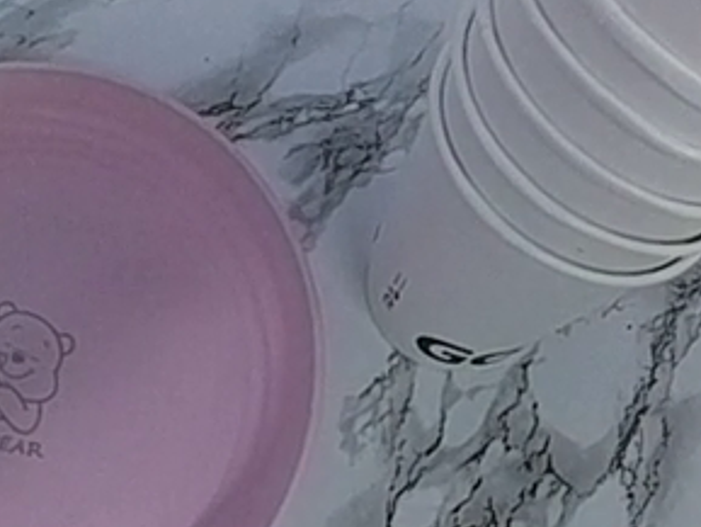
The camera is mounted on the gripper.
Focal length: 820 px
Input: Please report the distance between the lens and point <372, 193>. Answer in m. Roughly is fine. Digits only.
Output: 0.31
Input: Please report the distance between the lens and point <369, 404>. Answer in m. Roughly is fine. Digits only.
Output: 0.28
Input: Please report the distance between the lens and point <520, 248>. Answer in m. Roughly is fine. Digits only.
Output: 0.19
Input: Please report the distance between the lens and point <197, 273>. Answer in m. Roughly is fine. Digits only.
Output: 0.27
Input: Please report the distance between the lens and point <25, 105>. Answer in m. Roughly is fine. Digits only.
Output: 0.27
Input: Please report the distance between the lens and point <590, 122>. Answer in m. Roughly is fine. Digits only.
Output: 0.15
